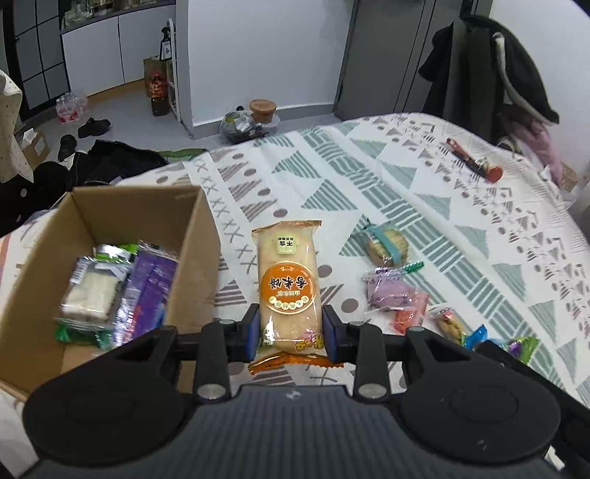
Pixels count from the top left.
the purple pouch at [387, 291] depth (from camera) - 25.0cm.
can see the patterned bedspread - Yes.
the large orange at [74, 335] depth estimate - Can't see any large orange.
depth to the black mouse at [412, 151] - Not in the image.
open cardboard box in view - Yes.
